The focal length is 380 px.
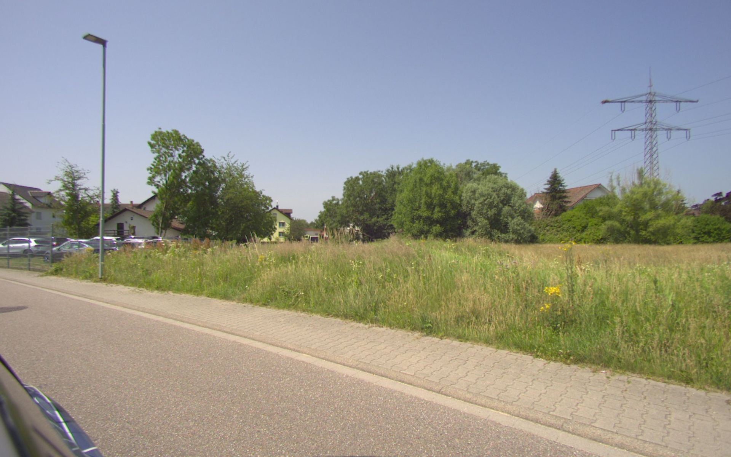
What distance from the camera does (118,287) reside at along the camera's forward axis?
36.0 feet

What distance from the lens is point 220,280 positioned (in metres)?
9.06

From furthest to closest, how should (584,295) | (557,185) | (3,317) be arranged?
(557,185) > (3,317) > (584,295)

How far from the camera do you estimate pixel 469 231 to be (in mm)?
45623

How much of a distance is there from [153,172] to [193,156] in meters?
5.54

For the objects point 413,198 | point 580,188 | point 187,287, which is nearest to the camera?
point 187,287

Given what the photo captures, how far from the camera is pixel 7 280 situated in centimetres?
1419

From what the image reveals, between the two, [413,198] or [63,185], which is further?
[63,185]

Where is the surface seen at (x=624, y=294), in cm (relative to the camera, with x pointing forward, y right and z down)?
(531, 371, 91)

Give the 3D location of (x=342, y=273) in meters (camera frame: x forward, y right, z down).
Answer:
(7.86, -0.37, 0.92)

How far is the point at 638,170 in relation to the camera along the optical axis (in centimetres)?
5267

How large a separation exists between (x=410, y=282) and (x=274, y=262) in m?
4.07

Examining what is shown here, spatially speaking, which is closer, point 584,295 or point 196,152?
point 584,295

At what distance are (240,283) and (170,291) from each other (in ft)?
7.97

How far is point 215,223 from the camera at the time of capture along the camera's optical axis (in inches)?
2153

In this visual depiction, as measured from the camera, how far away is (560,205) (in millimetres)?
60206

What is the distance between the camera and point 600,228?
178 feet

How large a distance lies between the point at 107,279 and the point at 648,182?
181ft

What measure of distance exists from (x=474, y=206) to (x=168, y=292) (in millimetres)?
41436

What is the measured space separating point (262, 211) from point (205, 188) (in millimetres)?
14682

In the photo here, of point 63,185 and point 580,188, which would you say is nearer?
point 63,185

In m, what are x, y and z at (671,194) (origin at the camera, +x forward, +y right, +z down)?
(44.88, 36.79, -3.82)

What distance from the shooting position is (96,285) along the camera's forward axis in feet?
38.4
